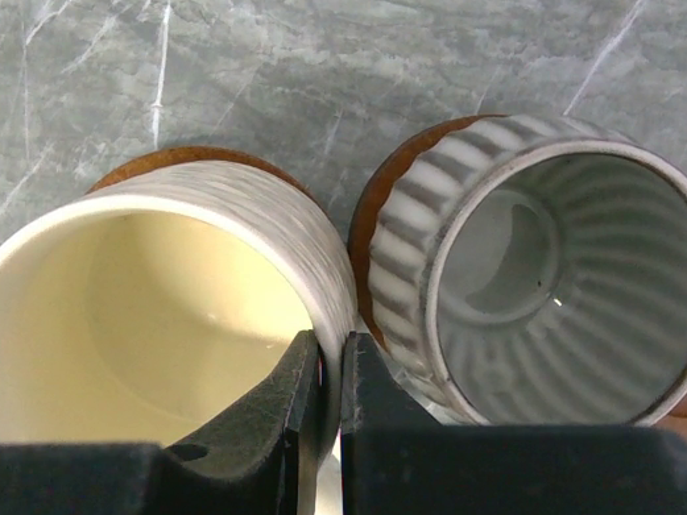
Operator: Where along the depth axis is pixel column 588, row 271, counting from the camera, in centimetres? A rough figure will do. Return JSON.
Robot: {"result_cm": 21}
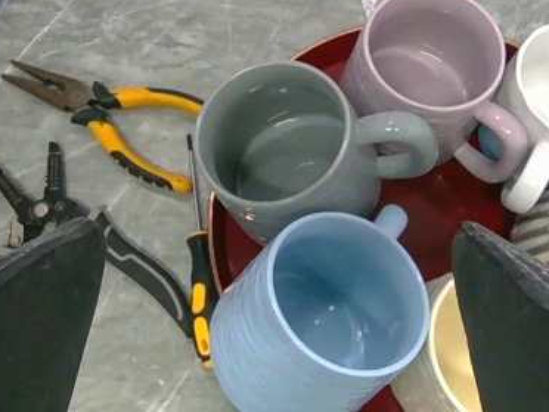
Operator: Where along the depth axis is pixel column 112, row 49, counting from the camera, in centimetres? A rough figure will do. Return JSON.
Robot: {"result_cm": 47}
